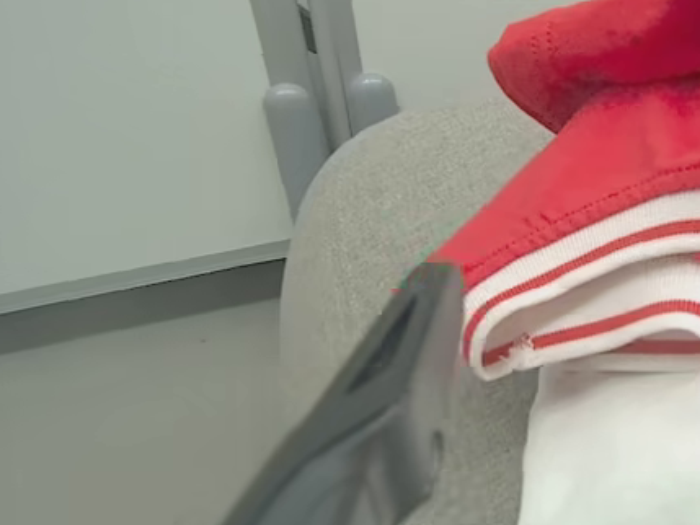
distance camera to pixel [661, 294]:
7.0 inches
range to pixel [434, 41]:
27.8 inches
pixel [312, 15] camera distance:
27.1 inches
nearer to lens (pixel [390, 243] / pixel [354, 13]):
pixel [390, 243]
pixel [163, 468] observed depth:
28.4 inches
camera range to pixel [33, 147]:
29.0 inches
